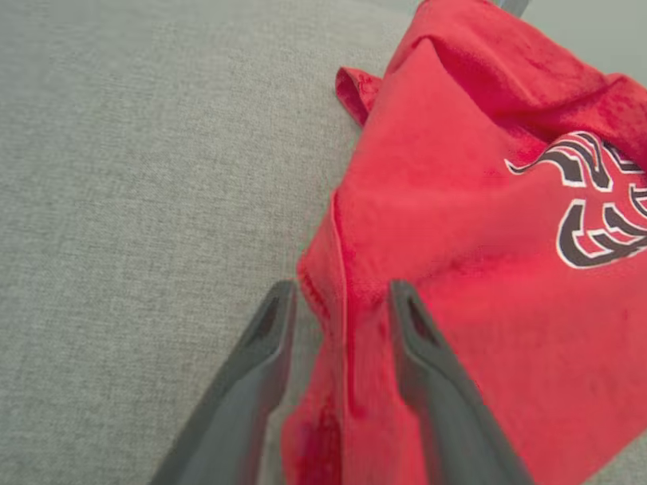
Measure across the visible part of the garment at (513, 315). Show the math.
Real span: about 16.3 cm
Edge pixels: (361, 136), (623, 446)
Span in pixels = sqrt((623 - 361)^2 + (446 - 136)^2) = 406 px
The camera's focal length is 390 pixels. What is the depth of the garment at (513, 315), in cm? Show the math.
Distance from the camera = focal length * real span / span in pixels = 390 * 16.3 / 406 = 15.7 cm
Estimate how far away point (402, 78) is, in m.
0.164
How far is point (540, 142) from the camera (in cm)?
22.3
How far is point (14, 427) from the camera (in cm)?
11.1
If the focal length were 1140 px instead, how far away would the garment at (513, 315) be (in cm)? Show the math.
Distance from the camera = focal length * real span / span in pixels = 1140 * 16.3 / 406 = 45.8 cm
